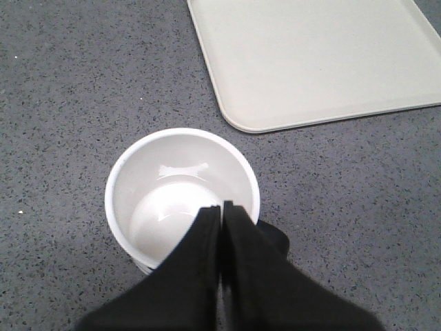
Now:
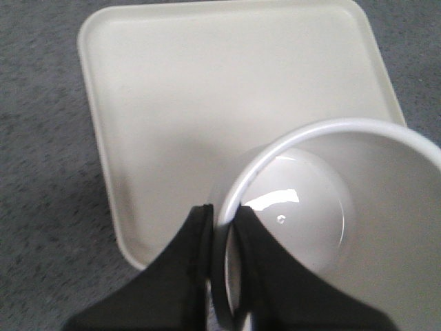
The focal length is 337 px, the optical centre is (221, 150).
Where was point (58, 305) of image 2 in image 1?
hidden
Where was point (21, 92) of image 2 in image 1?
[154, 29]
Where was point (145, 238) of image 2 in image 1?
[237, 116]
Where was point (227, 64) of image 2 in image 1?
[294, 17]
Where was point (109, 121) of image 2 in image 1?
[210, 46]
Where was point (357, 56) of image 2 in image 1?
[404, 13]
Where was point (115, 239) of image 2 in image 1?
[216, 116]
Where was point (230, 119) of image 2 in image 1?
[299, 50]
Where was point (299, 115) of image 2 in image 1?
[356, 49]
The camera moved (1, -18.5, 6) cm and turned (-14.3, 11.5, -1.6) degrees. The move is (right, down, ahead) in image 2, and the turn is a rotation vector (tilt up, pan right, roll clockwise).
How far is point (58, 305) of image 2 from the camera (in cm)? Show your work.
In image 1: hidden, so can't triangulate
Estimated depth ≈ 23.4 cm
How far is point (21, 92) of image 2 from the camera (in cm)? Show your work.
In image 1: (154, 29)
Lens distortion: small
With the camera's turn undone = (154, 29) rotated by (14.3, -11.5, 1.6) degrees = (69, -94)
Disparity in y = -94 - 92 = -186 px
Pixels from centre = -94 - 150 = -244 px
Depth = (focal length * move down - pixels from centre * move ahead) / disparity = (337 * (-18.5) - (-244) * 6) / (-186) = (-6234.5 - (-1464)) / (-186) = -4770.5 / (-186) = 25.6 cm
